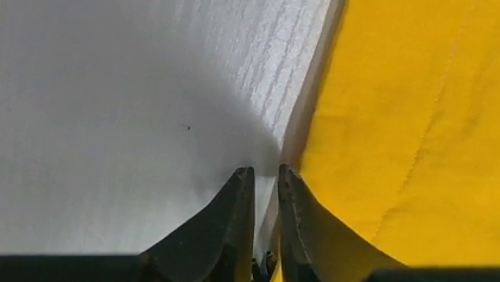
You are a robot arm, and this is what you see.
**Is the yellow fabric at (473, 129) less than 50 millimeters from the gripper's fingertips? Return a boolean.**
False

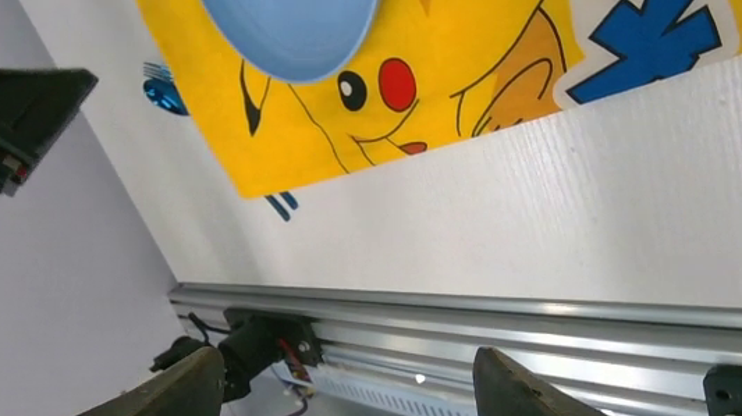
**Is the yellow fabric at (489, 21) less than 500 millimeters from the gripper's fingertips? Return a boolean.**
True

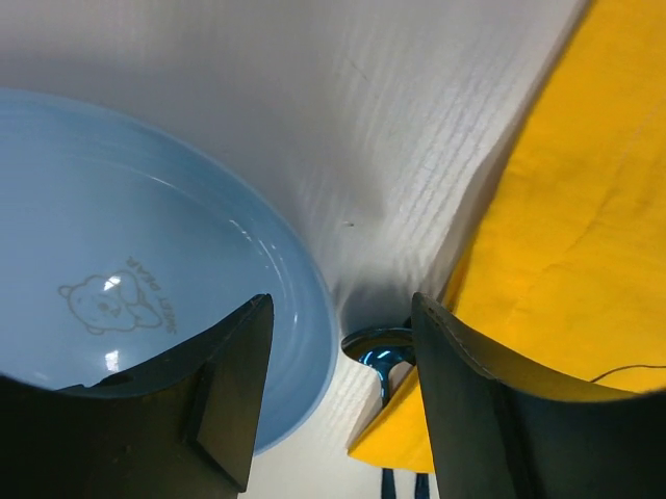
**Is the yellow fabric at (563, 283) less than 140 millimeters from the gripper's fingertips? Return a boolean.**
True

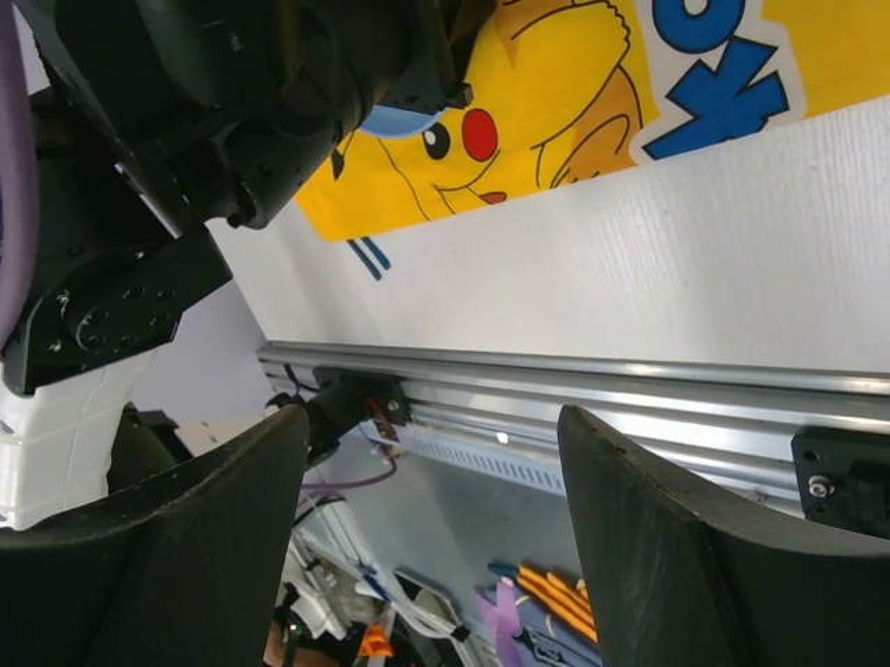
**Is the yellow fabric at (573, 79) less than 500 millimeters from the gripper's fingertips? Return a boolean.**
True

